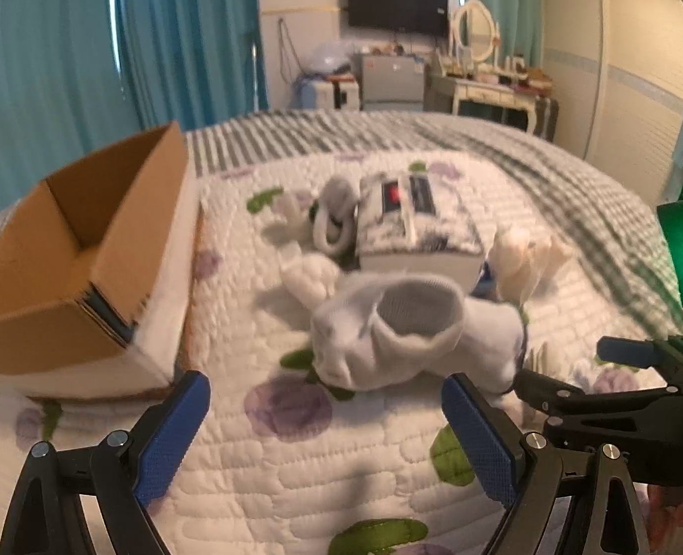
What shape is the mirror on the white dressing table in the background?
Oval
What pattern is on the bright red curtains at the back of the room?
The curtains are blue, not red
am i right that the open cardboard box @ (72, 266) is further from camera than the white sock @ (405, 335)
yep
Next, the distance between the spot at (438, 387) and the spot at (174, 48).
about 89.8 inches
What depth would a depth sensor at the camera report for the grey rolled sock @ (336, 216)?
about 9.7 inches
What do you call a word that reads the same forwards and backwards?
A palindrome
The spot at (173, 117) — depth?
about 65.8 inches
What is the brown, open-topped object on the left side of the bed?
A cardboard box
